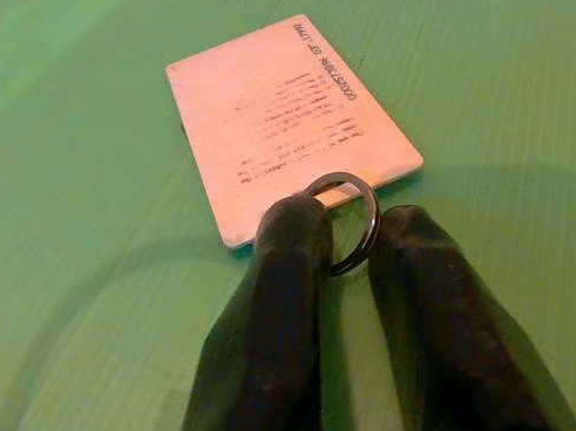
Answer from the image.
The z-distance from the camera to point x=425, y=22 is 15.4 cm.
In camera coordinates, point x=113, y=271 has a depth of 13.0 cm.
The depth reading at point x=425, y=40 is 14.9 cm.
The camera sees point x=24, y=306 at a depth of 13.2 cm.
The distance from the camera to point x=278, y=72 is 14.4 cm.
